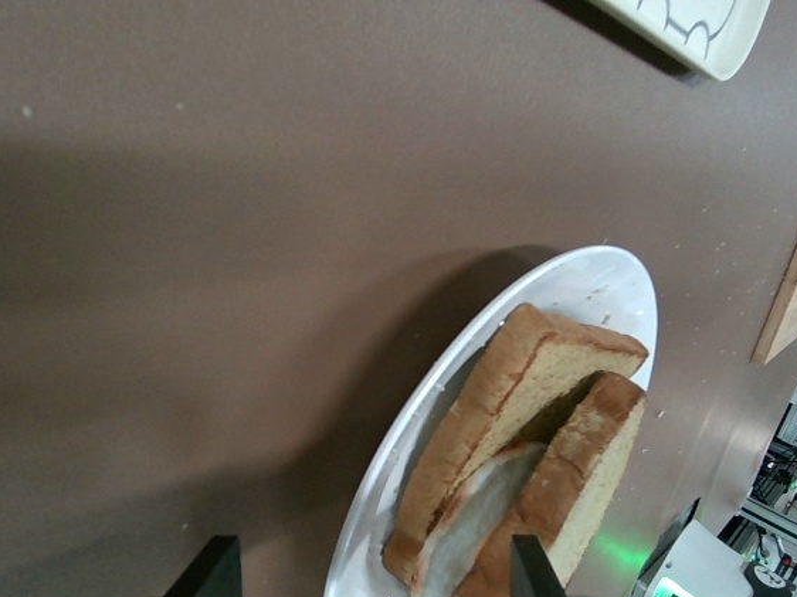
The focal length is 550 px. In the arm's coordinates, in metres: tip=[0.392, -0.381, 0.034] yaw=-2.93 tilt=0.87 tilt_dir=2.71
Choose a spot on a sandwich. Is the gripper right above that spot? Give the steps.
Sandwich: at (519, 411)
Where the gripper would land: (303, 487)
Error right in the image ≈ 0.078 m
Error up in the image ≈ 0.006 m
Image right, in the arm's axes = (cos(yaw), sin(yaw)) = (cos(-2.93), sin(-2.93)) = (-0.978, -0.210)
Image up, in the arm's axes = (-sin(yaw), cos(yaw)) = (0.210, -0.978)
Move = error right × image right + error up × image up = 0.078 × (-0.978, -0.210) + 0.006 × (0.210, -0.978) = (-0.075, -0.022) m
Target = tip + move = (0.392, -0.381) + (-0.075, -0.022) = (0.317, -0.403) m
Length of the move = √((-0.075)² + (-0.022)²) = 0.078 m
Lined up (within 0.02 m)? 0.078 ≥ 0.02, so no
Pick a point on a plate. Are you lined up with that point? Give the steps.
Plate: at (596, 292)
Where the gripper would land: (303, 487)
Error right in the image ≈ 0.138 m
Error up in the image ≈ 0.033 m
Image right, in the arm's axes = (cos(yaw), sin(yaw)) = (cos(-2.93), sin(-2.93)) = (-0.978, -0.210)
Image up, in the arm's axes = (-sin(yaw), cos(yaw)) = (0.210, -0.978)
Move = error right × image right + error up × image up = 0.138 × (-0.978, -0.210) + 0.033 × (0.210, -0.978) = (-0.128, -0.061) m
Target = tip + move = (0.392, -0.381) + (-0.128, -0.061) = (0.264, -0.442) m
Length of the move = √((-0.128)² + (-0.061)²) = 0.142 m
Lined up (within 0.02 m)? 0.142 ≥ 0.02, so no
